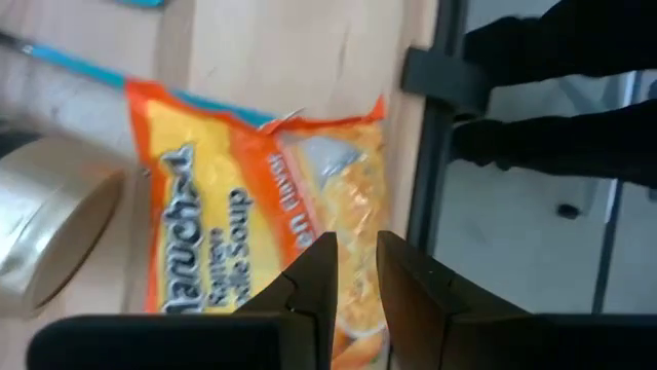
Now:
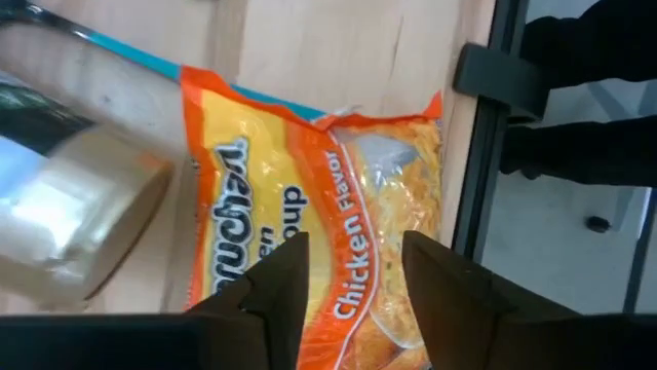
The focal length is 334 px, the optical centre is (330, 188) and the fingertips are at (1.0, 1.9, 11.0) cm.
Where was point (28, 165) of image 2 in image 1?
out of view
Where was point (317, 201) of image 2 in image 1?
[262, 202]
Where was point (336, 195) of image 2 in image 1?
[280, 196]
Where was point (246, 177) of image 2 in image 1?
[194, 182]
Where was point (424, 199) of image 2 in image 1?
[369, 196]
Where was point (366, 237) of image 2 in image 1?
[313, 235]
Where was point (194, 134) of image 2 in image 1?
[143, 143]
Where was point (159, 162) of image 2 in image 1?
[107, 171]
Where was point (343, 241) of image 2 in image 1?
[289, 239]
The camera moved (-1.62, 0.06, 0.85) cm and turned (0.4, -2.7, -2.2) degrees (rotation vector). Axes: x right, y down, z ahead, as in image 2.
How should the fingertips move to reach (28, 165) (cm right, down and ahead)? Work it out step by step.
In image 1: out of view, so can't triangulate
Estimated depth ≈ 9.0 cm
Right of the camera ≈ -8.3 cm
Down from the camera ≈ -0.6 cm
Offset = (right, down, depth) - fingertips = (-8.3, -0.6, 9.0) - (1.0, 1.9, 11.0) = (-9.3, -2.5, -2.0) cm
If I closed now, would that point be between the fingertips? no
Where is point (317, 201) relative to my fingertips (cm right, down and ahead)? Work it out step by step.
In image 1: (262, 202)
Lens distortion: small
Without the rotation = (262, 202) rotated by (-0.4, 2.7, 2.2) degrees = (278, 202)
Disparity in x = 278 - 317 = -39 px
Pixels from centre = 278 - 330 = -52 px
Depth = (focal length × move right - pixels from centre × move ahead) / disparity = (334 × (-1.62) - (-52) × 0.85) / (-39) = (-541.08 - (-44.2)) / (-39) = -496.88 / (-39) = 12.7 cm
Right of the camera = (x - centre x) × depth / focal length = (317 - 330) × 12.7 / 334 = -0.5 cm
Down from the camera = (y - centre y) × depth / focal length = (201 - 188) × 12.7 / 334 = 0.5 cm
Offset = (right, down, depth) - fingertips = (-0.5, 0.5, 12.7) - (1.0, 1.9, 11.0) = (-1.5, -1.4, 1.7) cm
If I closed now, would that point be between the fingertips? no
